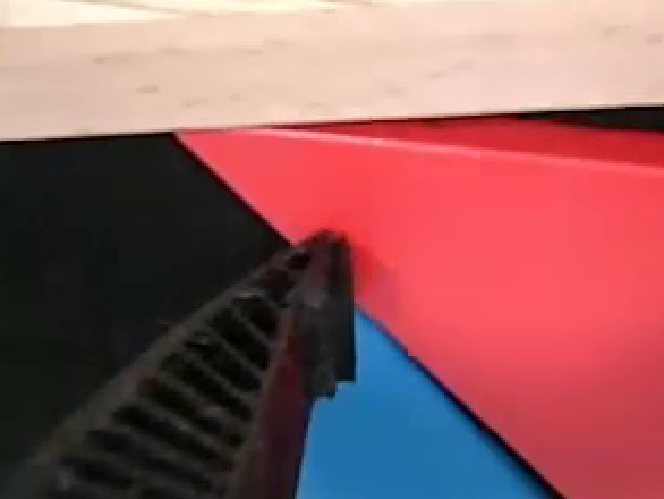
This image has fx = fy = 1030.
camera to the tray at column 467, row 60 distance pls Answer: The camera is 4.5in from the tray at column 467, row 60.
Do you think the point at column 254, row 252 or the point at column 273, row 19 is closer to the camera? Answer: The closer one is the point at column 273, row 19.
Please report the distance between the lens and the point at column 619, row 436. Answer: 5.7in from the camera.
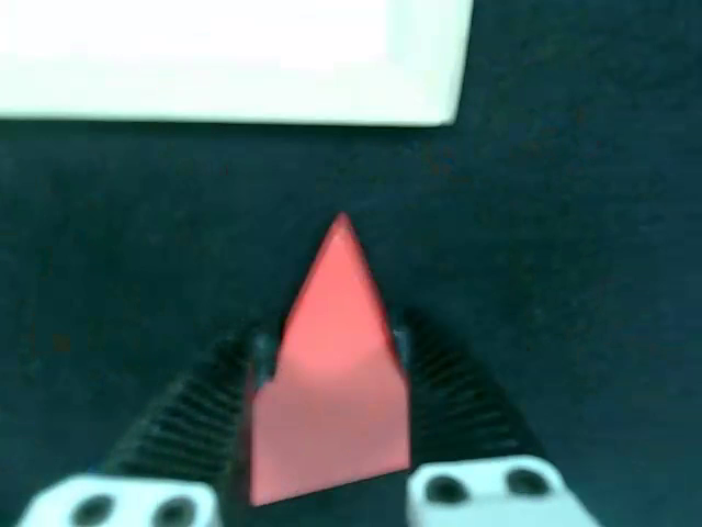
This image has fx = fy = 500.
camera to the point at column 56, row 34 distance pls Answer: The camera is 3.4in from the point at column 56, row 34.
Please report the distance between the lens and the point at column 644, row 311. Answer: 4.8in from the camera.
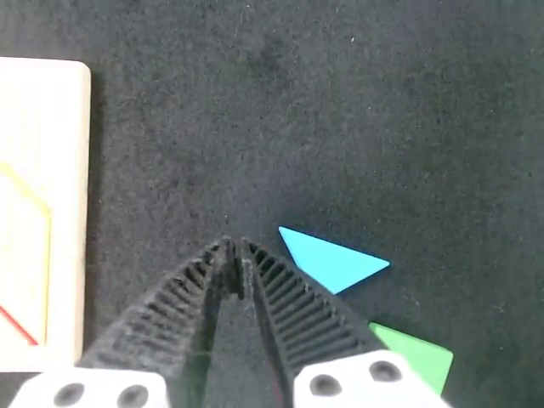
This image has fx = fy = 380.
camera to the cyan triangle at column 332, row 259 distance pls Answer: The camera is 6.2in from the cyan triangle at column 332, row 259.
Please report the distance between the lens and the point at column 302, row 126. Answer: 6.6in from the camera.
